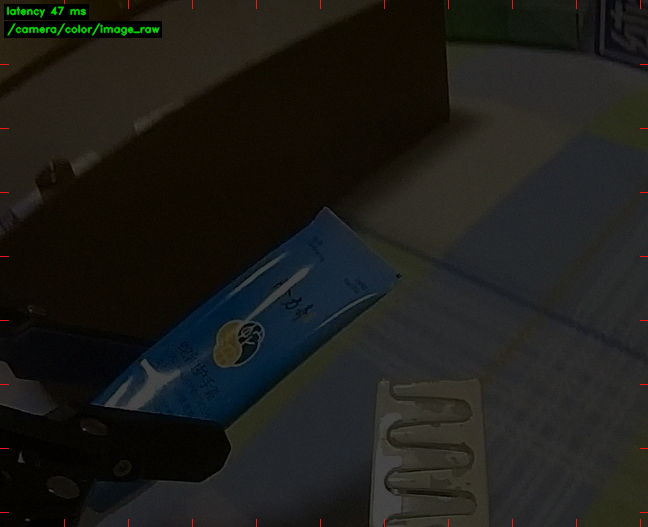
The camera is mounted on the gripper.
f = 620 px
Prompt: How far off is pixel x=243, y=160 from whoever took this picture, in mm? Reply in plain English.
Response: That's 341 mm.

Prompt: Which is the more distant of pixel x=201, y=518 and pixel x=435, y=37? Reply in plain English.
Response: Pixel x=435, y=37, I'd say.

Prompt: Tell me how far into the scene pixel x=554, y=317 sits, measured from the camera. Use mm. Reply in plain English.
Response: Close to 306 mm.

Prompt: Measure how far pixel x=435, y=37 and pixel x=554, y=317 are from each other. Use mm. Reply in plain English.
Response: Somewhere around 220 mm.

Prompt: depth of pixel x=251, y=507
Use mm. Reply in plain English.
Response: That's 260 mm.

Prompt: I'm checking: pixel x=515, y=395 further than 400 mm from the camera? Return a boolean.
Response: False

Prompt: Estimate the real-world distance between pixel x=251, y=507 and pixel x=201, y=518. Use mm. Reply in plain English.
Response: roughly 24 mm

